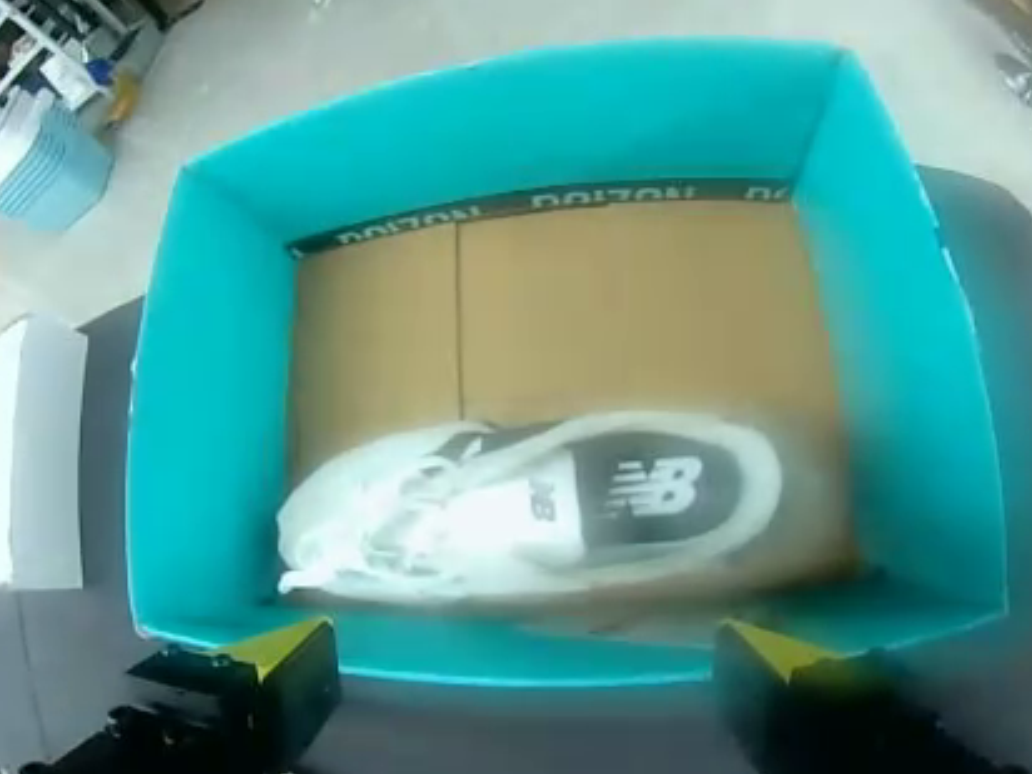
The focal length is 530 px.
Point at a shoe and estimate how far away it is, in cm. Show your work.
Pixel: (457, 512)
Edges: (526, 429), (537, 594)
Span in the image = sqrt((537 - 526)^2 + (594 - 429)^2) = 165 px
Physical span ≈ 7.7 cm
Depth = focal length * physical span / span in the image = 530 * 7.7 / 165 = 24.7 cm
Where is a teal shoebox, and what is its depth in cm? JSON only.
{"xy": [730, 116], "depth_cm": 25.4}
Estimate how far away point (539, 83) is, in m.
0.23
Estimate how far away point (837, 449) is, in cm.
29.9
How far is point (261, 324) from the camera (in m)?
0.34
